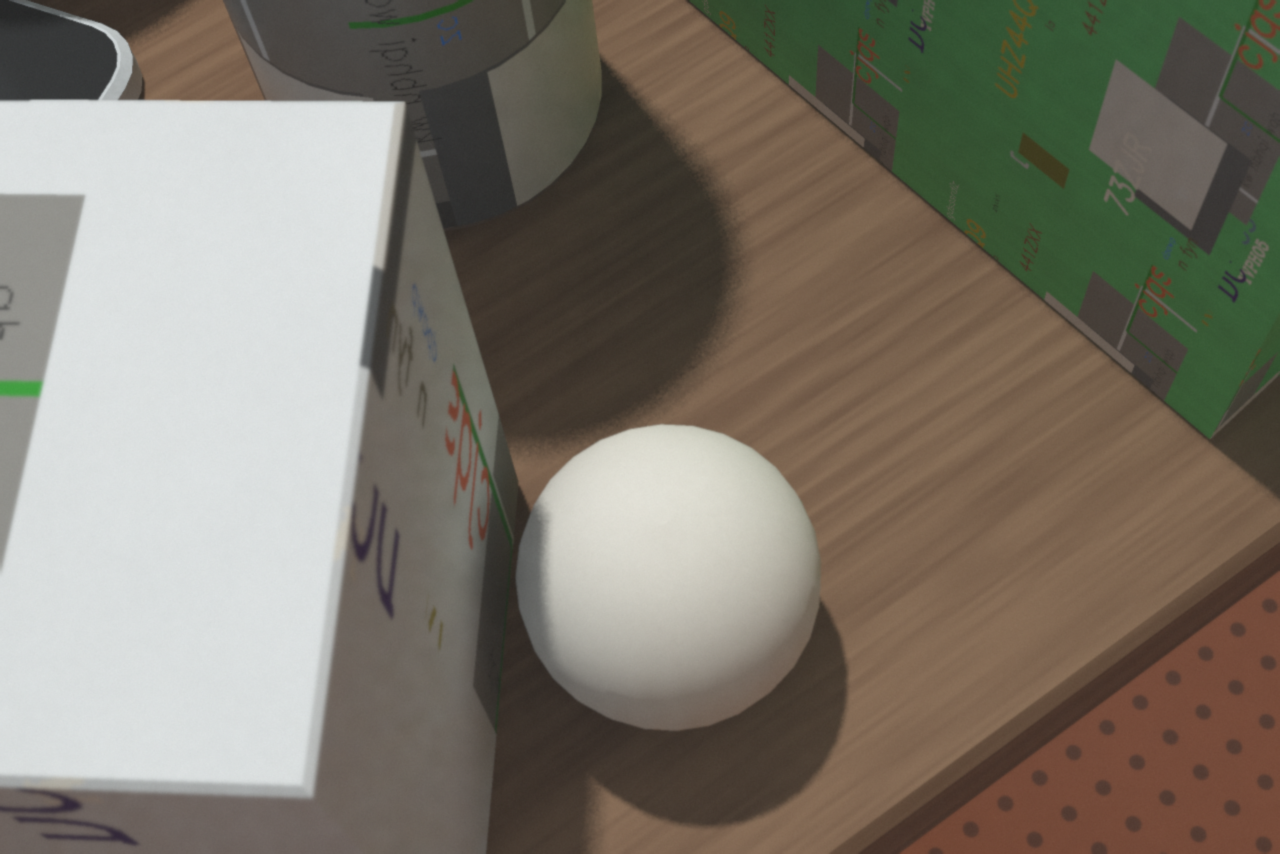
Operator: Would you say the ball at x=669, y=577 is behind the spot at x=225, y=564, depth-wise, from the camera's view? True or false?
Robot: true
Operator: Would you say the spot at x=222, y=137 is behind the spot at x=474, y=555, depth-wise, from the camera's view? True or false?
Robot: false
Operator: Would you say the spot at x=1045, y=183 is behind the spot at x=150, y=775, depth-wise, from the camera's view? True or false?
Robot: true
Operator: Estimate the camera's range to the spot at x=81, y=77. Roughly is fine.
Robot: 28 cm
